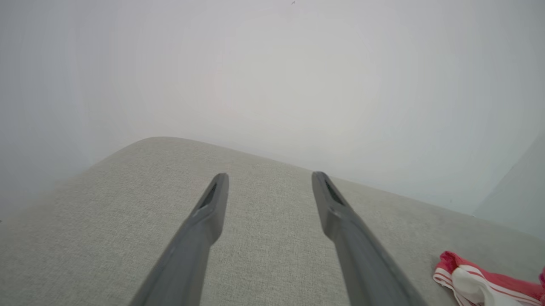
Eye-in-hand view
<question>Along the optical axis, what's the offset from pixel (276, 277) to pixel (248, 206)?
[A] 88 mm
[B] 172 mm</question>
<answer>A</answer>
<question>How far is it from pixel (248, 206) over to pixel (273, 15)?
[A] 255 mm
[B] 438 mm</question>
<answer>B</answer>
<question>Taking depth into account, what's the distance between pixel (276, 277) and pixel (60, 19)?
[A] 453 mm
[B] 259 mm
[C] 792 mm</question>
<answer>C</answer>
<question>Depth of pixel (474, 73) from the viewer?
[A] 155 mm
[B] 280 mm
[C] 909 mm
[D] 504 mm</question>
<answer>D</answer>
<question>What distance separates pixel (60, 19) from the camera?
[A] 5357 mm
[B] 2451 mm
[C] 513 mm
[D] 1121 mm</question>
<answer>C</answer>
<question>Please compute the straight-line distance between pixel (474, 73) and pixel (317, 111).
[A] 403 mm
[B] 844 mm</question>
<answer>A</answer>
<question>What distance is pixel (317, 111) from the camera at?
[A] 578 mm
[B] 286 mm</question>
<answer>A</answer>
